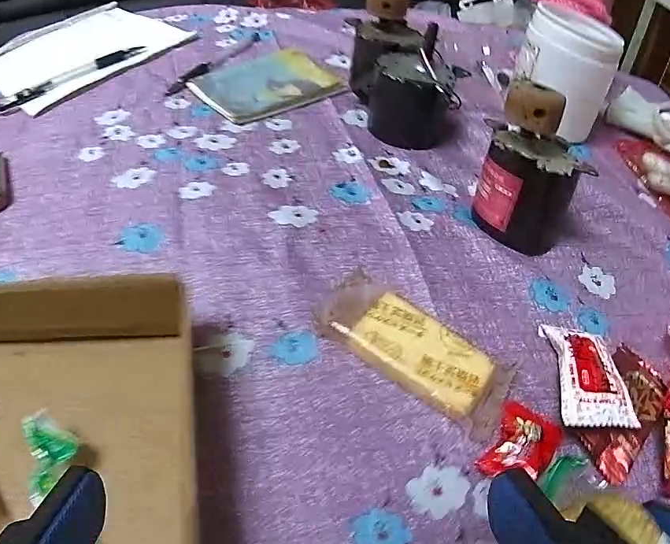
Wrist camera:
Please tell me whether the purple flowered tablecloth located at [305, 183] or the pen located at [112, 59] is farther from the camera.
the pen

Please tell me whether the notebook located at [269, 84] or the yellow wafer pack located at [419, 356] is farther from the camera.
the notebook

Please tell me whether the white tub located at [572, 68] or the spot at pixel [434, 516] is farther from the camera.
the white tub located at [572, 68]

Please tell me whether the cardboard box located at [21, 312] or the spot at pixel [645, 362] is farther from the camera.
the spot at pixel [645, 362]

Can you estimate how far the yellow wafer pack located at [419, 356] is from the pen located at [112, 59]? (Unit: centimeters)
around 39.4 centimeters

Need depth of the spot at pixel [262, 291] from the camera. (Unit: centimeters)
around 23.8 centimeters

